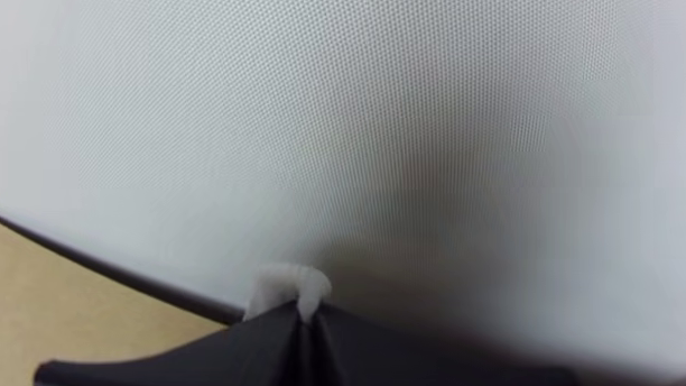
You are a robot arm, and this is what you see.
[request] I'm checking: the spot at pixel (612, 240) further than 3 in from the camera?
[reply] Yes
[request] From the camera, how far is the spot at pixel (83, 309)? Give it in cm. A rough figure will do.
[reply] 16 cm
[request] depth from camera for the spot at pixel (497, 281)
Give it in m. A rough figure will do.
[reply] 0.17 m
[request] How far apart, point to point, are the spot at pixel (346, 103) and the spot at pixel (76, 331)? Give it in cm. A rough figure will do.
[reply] 16 cm
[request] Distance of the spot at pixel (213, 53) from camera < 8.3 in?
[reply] Yes
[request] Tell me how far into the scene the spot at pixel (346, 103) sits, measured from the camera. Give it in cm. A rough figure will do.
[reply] 11 cm
